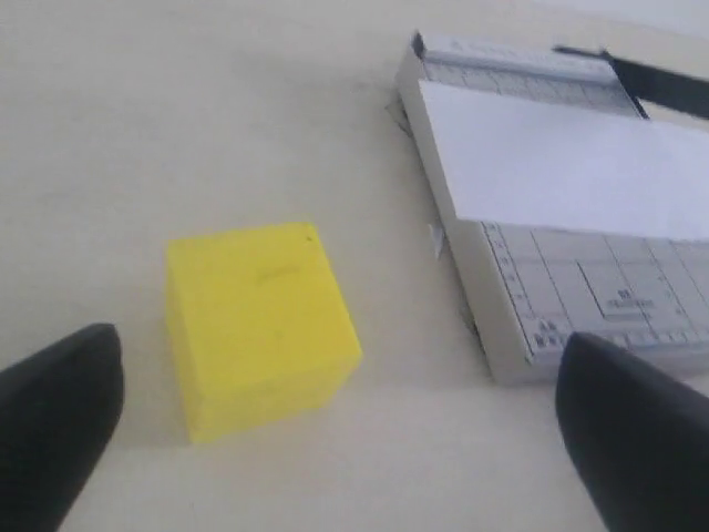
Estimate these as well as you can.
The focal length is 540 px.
### Which is closer: the spot at 481,254, the spot at 521,44? Reply in plain English.
Of the spot at 481,254 and the spot at 521,44, the one in front from the camera's view is the spot at 481,254.

### Does the grey cutter board @ 588,298 appear deeper in the image than the yellow cube @ 260,321? Answer yes or no.
yes

### How far back from the lens is the spot at 167,130? Reply in plain English.
In this image, the depth of the spot at 167,130 is roughly 326 millimetres.

### I'd like to know which is nearer the camera: the spot at 109,422 or the spot at 571,171. Reply in plain English.
Looking at the spot at 109,422 and the spot at 571,171, what sits nearer the lens is the spot at 109,422.

